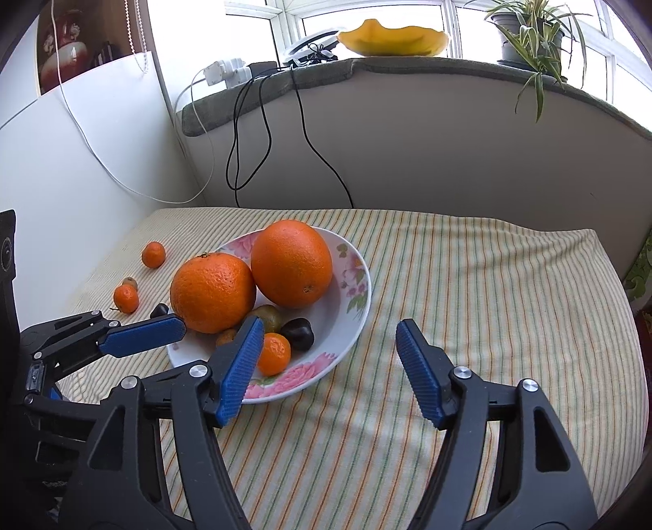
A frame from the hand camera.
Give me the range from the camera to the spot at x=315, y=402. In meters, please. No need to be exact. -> The depth is 0.15 meters.
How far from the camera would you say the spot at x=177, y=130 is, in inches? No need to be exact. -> Approximately 19 inches.
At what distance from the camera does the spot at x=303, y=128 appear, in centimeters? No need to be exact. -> Its depth is about 38 centimeters.
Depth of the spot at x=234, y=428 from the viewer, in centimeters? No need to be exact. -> I'd say 14 centimeters.
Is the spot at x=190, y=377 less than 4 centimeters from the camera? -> Nope
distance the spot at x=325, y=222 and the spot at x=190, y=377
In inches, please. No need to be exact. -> Best guess: 10 inches.
